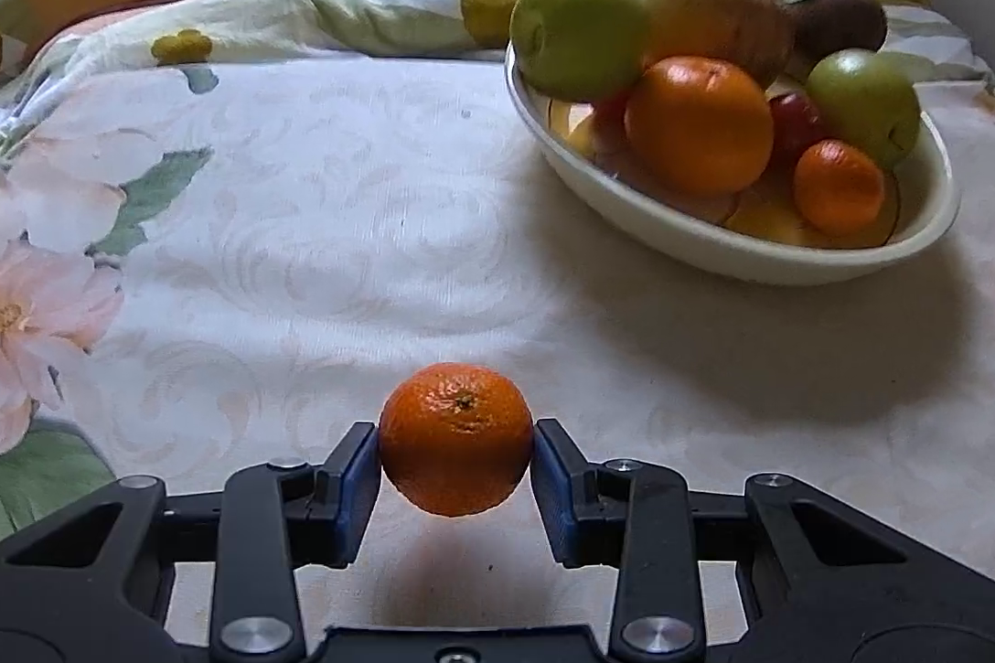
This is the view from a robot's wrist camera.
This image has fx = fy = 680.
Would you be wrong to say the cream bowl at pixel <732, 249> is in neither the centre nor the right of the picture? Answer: yes
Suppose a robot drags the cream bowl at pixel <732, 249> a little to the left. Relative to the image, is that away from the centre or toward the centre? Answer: toward the centre
